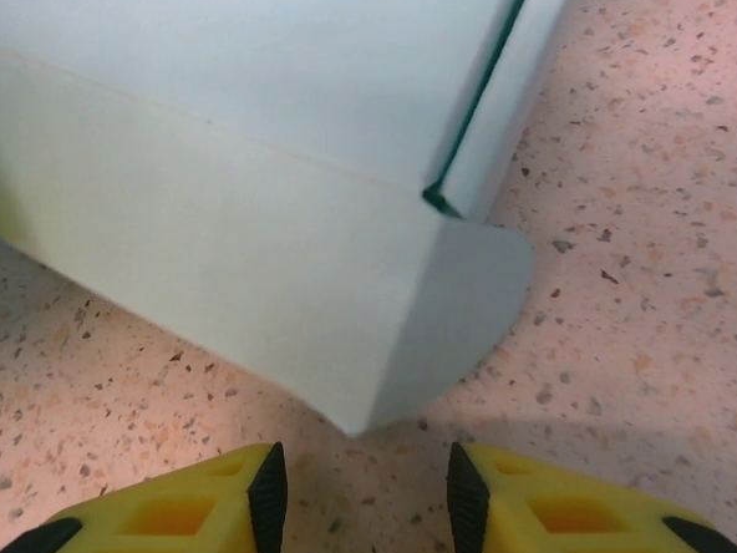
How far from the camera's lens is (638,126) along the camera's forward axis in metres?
0.121

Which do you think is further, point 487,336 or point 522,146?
point 522,146

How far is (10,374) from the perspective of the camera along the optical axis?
118 mm

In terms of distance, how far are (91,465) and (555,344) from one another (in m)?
0.106

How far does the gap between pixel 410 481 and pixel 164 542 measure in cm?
5.3

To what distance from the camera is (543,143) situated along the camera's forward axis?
12.2 cm

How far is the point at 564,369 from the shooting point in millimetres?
102

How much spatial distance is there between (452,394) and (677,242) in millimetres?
60

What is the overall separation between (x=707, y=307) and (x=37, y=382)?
0.506 ft

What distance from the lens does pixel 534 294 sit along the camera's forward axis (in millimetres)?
108

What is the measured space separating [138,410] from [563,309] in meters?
0.098

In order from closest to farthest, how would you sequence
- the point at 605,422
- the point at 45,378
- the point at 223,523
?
the point at 223,523 → the point at 605,422 → the point at 45,378

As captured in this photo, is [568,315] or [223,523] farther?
[568,315]

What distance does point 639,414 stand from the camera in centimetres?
9.6

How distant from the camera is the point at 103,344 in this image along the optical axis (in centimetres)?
11.8

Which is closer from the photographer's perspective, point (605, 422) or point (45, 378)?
point (605, 422)

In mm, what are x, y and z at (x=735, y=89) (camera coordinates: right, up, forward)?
(89, 46, 121)

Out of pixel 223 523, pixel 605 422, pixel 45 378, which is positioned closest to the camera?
pixel 223 523

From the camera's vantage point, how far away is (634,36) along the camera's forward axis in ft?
0.429

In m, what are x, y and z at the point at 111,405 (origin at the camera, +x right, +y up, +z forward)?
(-0.060, -0.030, 0.112)

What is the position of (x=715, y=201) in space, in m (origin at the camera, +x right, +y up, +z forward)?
(0.078, 0.017, 0.111)

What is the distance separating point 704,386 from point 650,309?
0.018m

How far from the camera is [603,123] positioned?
4.81 inches
